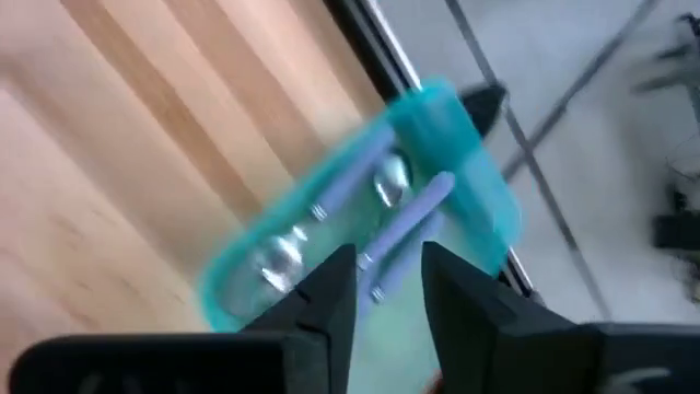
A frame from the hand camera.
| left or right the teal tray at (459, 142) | right |
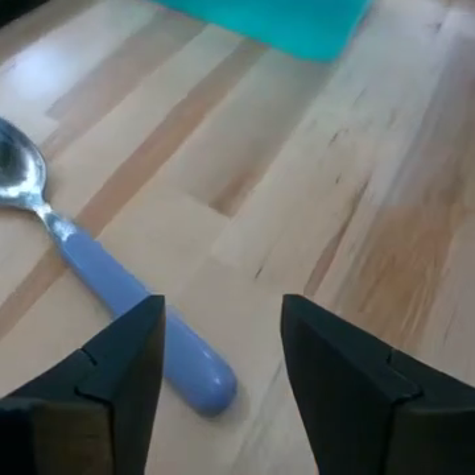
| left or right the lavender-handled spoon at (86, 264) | left |
